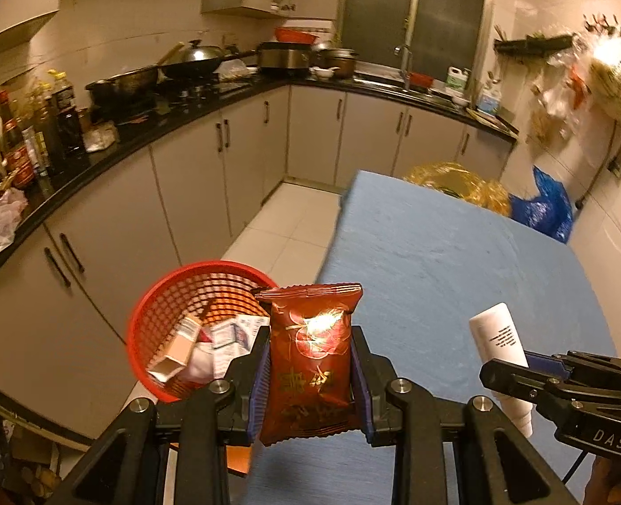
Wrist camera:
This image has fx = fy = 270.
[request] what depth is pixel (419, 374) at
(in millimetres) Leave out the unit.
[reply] 274
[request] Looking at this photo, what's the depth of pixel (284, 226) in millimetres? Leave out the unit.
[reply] 1604
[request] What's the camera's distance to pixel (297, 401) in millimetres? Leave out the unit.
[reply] 95
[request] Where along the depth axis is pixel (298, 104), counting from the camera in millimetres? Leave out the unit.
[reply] 1550
